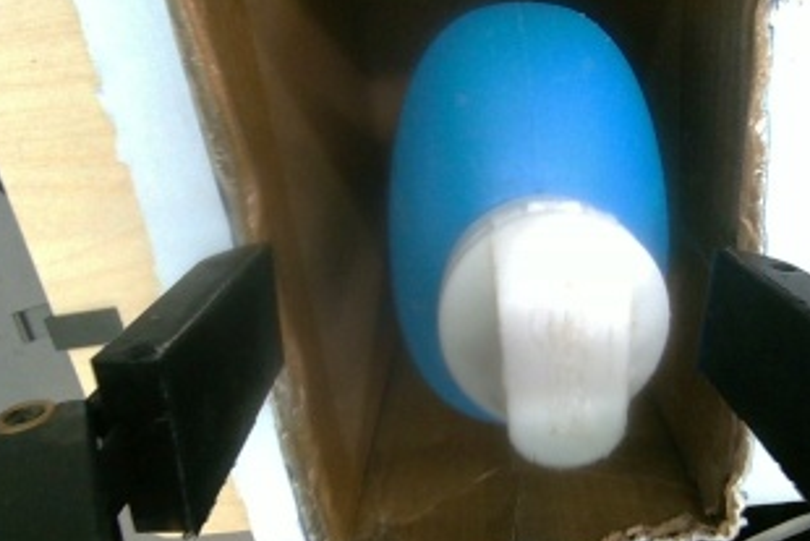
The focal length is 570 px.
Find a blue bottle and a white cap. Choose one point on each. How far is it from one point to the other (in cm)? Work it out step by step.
Blue bottle: at (526, 142), depth ~ 9.1 cm
White cap: at (560, 325), depth ~ 6.9 cm
Offset across the image ~ 2.7 cm
Depth offset = 9.1 - 6.9 = 2.2 cm
Total distance = sqrt(offset across the image**2 + depth offset**2) = sqrt(2.7**2 + 2.2**2) = 3.5 cm
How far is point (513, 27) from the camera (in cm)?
10.2
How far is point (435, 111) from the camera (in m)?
0.100
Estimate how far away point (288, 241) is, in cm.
12.6
